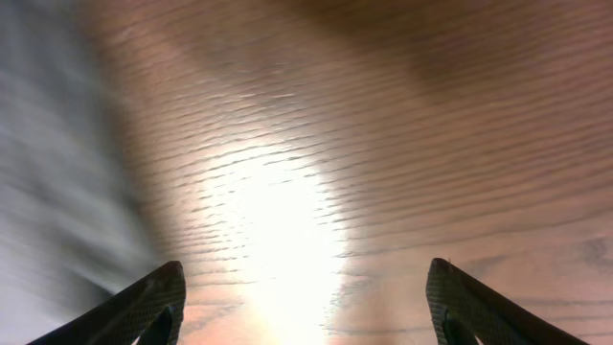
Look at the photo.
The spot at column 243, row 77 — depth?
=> 143 millimetres
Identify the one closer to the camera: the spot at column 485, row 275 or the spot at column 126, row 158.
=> The spot at column 126, row 158
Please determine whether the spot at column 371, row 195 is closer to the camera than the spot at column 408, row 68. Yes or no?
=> No
